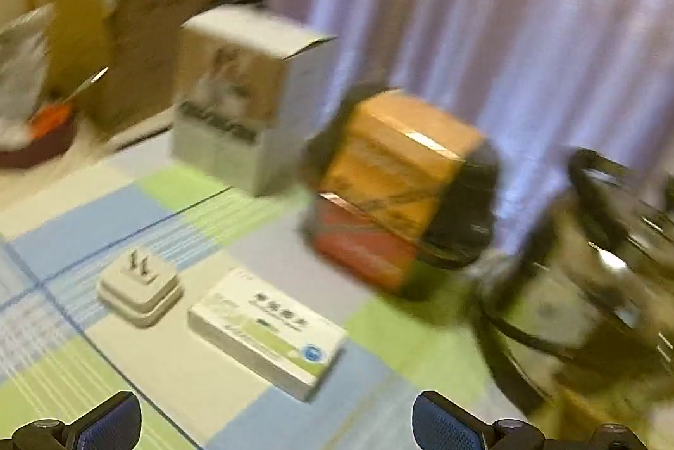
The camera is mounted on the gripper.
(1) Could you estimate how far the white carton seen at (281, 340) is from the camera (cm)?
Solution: Approx. 39.0 cm
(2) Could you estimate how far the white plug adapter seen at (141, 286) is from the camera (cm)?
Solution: Approx. 39.7 cm
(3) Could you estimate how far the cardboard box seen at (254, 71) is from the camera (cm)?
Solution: Approx. 45.6 cm
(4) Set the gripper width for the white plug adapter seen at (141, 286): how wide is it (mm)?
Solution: Approx. 66 mm
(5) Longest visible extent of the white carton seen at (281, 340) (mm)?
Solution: Approx. 121 mm
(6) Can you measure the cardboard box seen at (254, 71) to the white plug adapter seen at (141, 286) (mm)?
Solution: Approx. 246 mm
